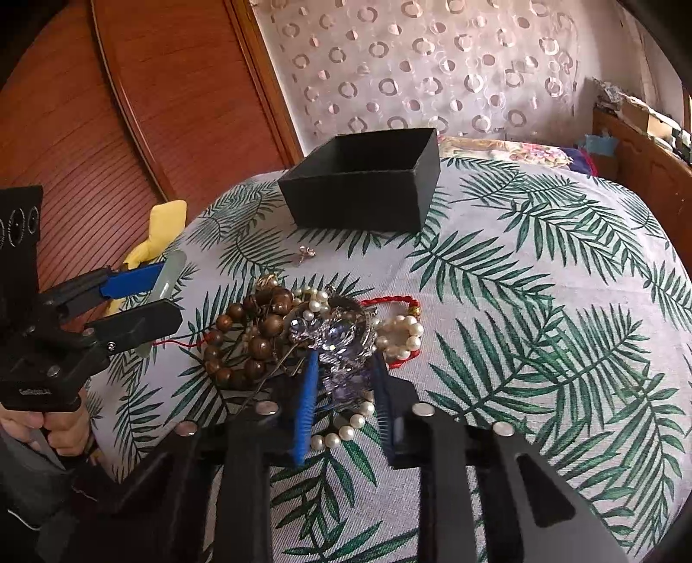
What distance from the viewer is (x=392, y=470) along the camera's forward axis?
0.102 metres

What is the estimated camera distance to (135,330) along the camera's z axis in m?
0.093

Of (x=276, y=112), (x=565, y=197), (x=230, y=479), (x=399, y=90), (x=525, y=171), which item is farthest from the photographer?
(x=399, y=90)

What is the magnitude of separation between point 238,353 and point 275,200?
0.238 metres

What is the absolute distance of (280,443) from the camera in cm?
6.6

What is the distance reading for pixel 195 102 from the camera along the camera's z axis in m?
0.735

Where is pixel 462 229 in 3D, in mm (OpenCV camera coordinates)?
(97, -52, 200)

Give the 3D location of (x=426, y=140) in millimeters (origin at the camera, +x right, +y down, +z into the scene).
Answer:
(88, -163, 244)

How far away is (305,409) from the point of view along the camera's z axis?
81mm

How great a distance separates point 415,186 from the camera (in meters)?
0.179

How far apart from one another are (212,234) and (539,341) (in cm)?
38.2

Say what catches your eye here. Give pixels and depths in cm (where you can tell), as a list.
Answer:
- open black box [359,204]: 21.1 cm
- bangle [171,271]
- red cord [389,299]
- small gold earring [305,253]: 22.2 cm

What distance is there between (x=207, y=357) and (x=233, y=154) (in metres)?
1.115

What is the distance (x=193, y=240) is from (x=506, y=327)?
39.1cm

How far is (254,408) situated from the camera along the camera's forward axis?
0.077 metres

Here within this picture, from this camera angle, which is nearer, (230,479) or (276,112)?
(230,479)

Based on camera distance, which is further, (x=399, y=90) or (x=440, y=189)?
(x=399, y=90)

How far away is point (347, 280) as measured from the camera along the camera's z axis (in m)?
0.196
